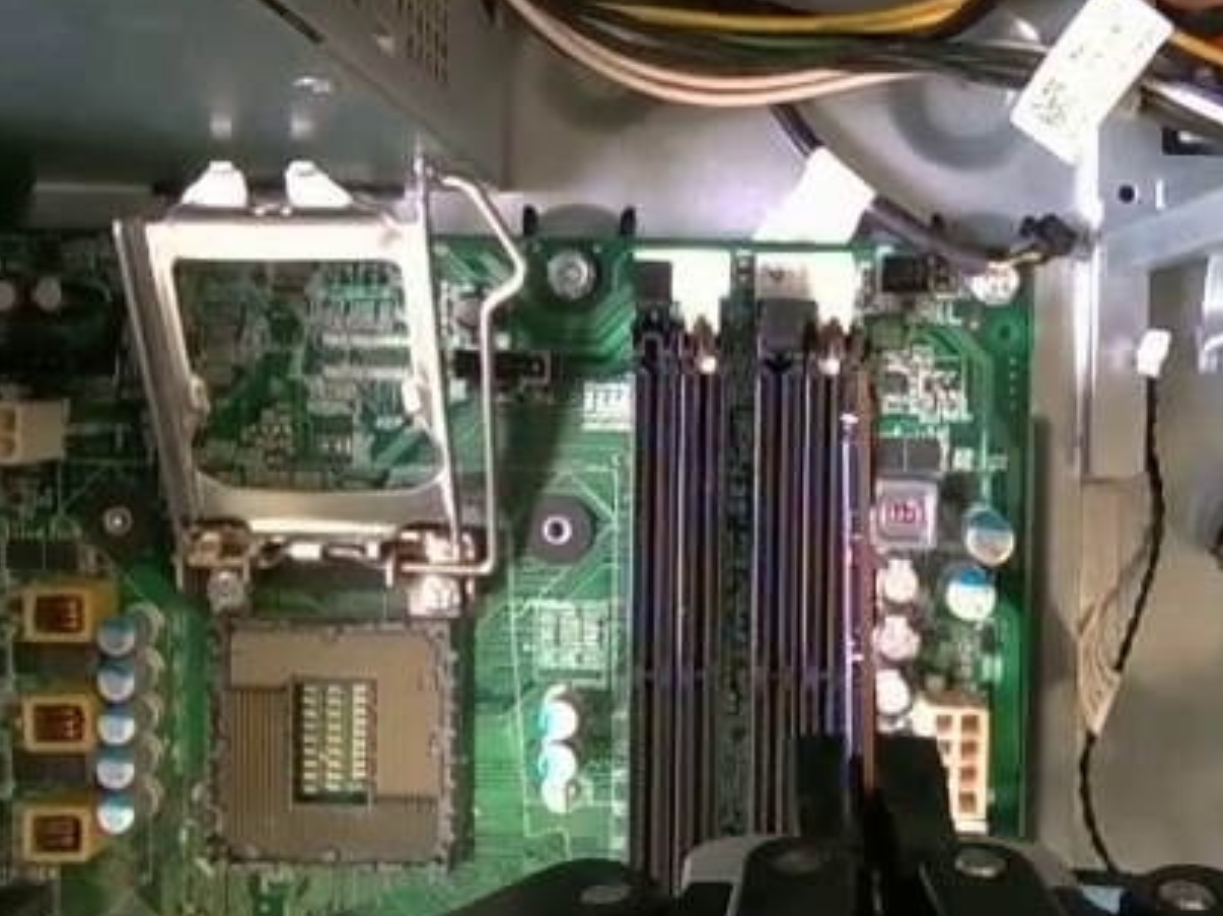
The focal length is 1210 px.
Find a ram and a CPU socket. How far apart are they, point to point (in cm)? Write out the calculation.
Ram: pixel (856, 537), depth: about 19.7 cm
CPU socket: pixel (333, 737), depth: about 20.5 cm
Gap in the image plane: about 9.6 cm
Depth gap = 20.5 - 19.7 = 0.8 cm
Distance = sqrt(gap in the image plane^2 + depth gap^2) = sqrt(9.6^2 + 0.8^2) = 9.6 cm
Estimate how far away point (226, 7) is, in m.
0.11
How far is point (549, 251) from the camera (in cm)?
20.5
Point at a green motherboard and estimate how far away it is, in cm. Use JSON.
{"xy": [555, 582], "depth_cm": 20.6}
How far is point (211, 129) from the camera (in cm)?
16.3
